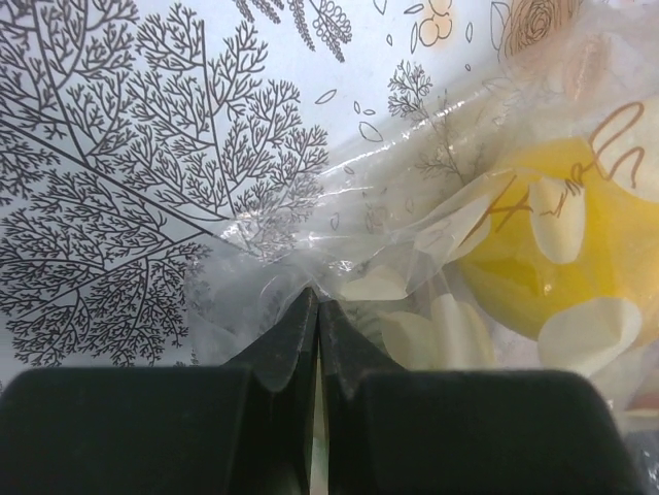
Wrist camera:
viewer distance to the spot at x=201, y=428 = 3 centimeters
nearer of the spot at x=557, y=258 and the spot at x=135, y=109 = the spot at x=135, y=109
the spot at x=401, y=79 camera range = 13 centimeters
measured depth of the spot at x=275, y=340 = 10 centimeters
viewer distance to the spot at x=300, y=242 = 14 centimeters
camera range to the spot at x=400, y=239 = 16 centimeters
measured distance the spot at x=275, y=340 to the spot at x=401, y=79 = 9 centimeters
